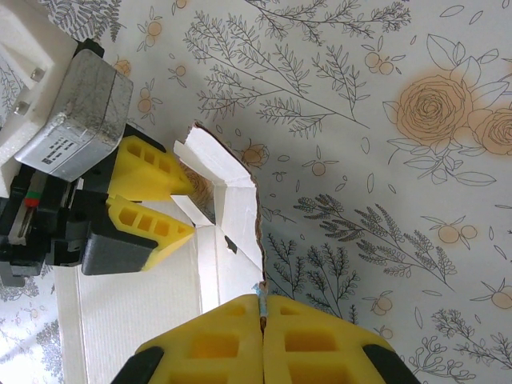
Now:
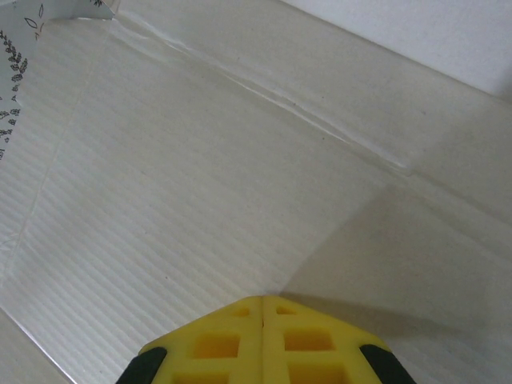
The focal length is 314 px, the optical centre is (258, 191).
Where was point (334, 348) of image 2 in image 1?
on the gripper
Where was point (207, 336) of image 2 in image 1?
on the gripper
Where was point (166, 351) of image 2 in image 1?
on the gripper
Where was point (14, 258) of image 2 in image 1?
[77, 302]
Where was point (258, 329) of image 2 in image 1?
on the gripper
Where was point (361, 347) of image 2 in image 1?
on the gripper
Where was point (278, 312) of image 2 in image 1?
on the gripper
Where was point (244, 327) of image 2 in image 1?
on the gripper
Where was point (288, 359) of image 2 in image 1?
on the gripper
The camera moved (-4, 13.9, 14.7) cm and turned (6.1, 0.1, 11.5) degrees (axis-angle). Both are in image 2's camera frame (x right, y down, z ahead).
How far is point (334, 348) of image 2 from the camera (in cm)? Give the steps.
Match in image 1: it moves with the camera, so can't triangulate
Depth ~ 6.5 cm
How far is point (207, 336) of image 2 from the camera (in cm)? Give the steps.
Match in image 1: it moves with the camera, so can't triangulate
Depth ~ 7.1 cm
